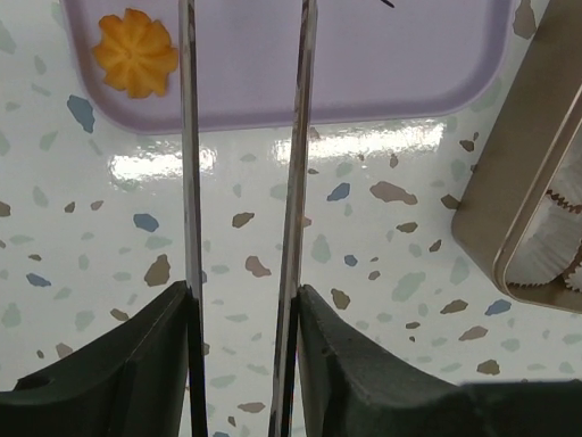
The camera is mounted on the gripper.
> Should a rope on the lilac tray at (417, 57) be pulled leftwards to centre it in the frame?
Yes
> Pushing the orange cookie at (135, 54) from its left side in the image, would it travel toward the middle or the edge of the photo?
The middle
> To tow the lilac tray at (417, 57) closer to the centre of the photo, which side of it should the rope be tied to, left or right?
Left
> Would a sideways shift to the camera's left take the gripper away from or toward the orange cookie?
Toward
